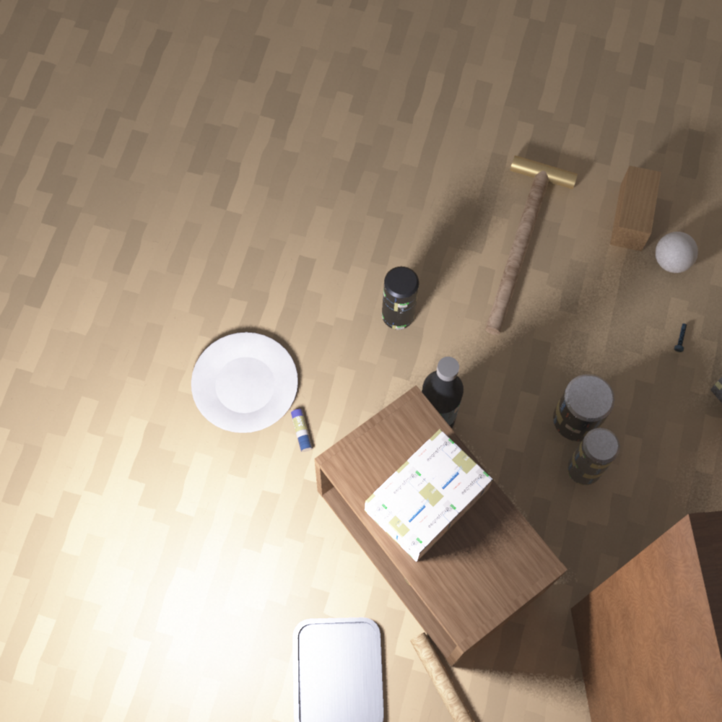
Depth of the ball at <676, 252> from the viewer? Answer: 1.82 meters
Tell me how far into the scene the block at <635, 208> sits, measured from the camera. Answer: 1.85 meters
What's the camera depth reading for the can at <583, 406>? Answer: 1.68 meters
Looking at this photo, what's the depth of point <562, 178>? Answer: 1.91 meters
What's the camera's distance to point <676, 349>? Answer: 1.82 meters
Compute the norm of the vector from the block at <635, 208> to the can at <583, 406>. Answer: 0.38 meters
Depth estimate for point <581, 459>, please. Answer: 1.66 meters
